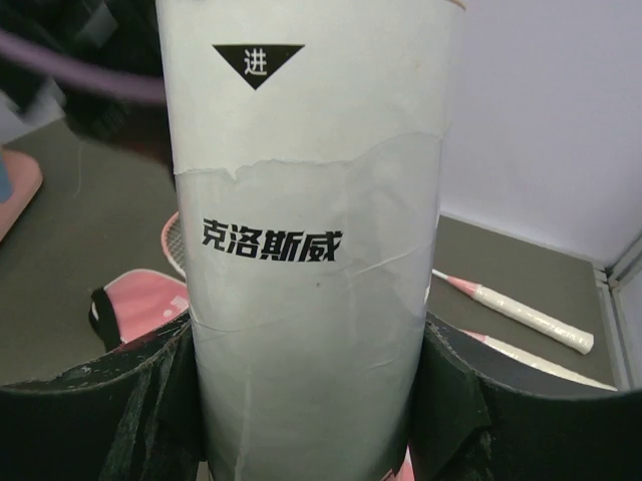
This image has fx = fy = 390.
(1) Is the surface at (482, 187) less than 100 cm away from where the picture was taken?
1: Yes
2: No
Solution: 1
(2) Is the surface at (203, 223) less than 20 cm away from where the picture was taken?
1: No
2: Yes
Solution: 2
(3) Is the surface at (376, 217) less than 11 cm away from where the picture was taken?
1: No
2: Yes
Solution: 2
